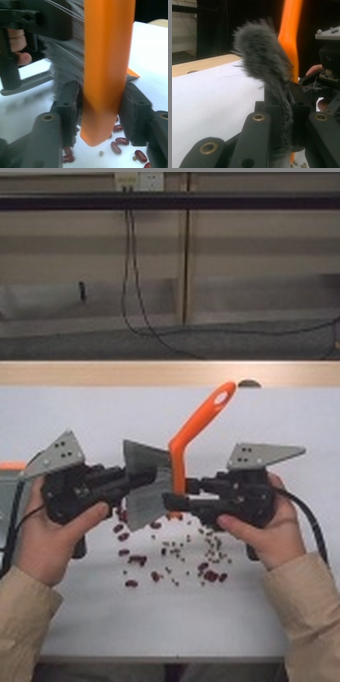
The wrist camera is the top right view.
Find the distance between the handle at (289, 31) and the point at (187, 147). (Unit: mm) 223 mm
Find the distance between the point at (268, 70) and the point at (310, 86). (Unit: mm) 112 mm
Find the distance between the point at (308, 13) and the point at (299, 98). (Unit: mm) 875 mm
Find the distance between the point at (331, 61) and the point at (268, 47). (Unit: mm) 121 mm
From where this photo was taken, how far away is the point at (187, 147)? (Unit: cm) 23.5 cm
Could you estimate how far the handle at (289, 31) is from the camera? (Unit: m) 0.112 m
